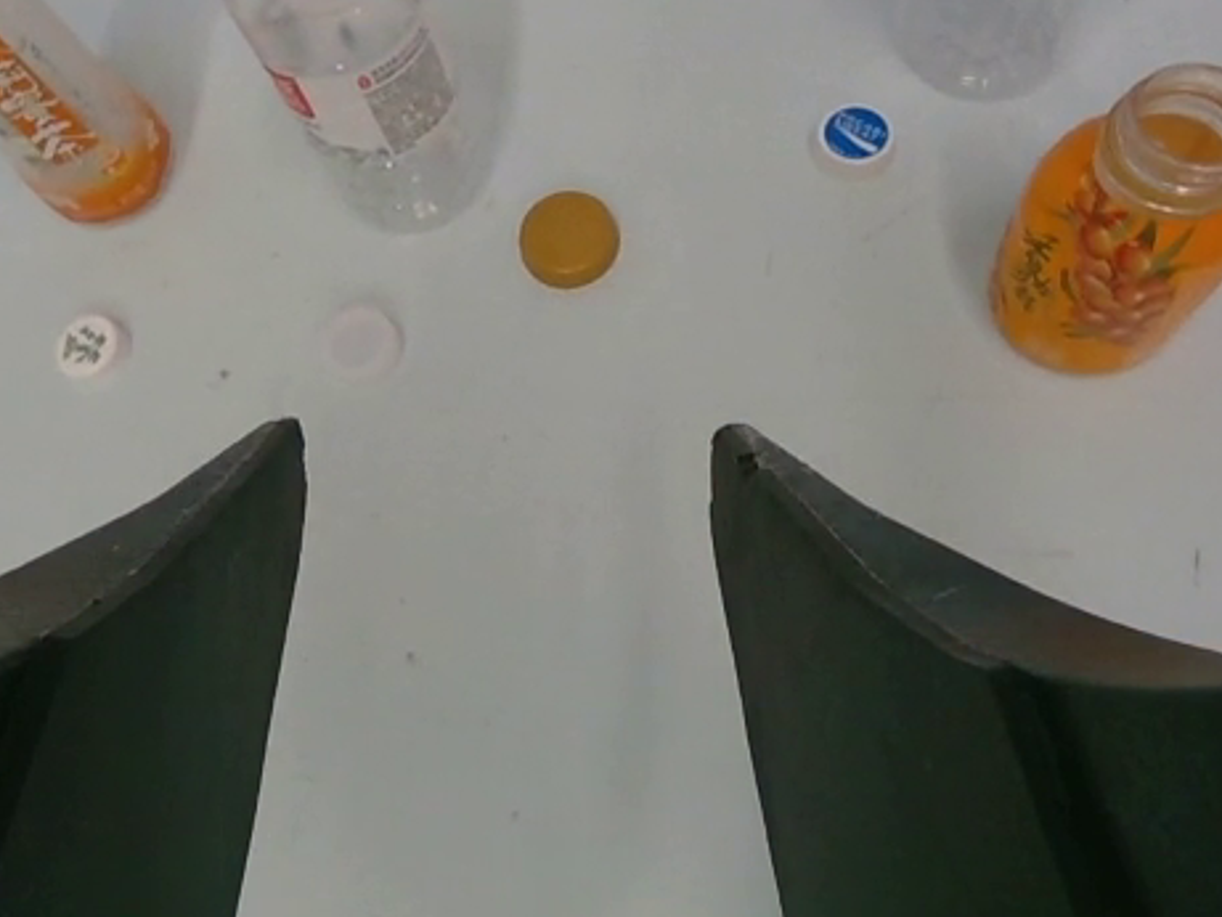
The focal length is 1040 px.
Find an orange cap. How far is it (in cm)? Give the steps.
Pixel: (568, 237)
Opposite edges: (520, 239), (618, 239)
Apparent span = 618 - 520 = 98 px
Actual span ≈ 4.0 cm
Distance = focal length × actual span / apparent span = 1040 × 4.0 / 98 = 42.4 cm
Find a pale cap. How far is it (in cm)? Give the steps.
Pixel: (359, 337)
Opposite edges: (335, 372), (387, 319)
Apparent span = √((387 - 335)² + (372 - 319)²) = 74 px
Actual span ≈ 3.0 cm
Distance = focal length × actual span / apparent span = 1040 × 3.0 / 74 = 42.2 cm
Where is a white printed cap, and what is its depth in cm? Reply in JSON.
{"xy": [91, 343], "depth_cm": 44.7}
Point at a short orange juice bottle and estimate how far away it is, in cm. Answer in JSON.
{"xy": [1130, 221], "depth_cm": 29.8}
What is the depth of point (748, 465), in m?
0.127
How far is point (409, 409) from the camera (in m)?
0.412
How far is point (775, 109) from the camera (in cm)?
43.9
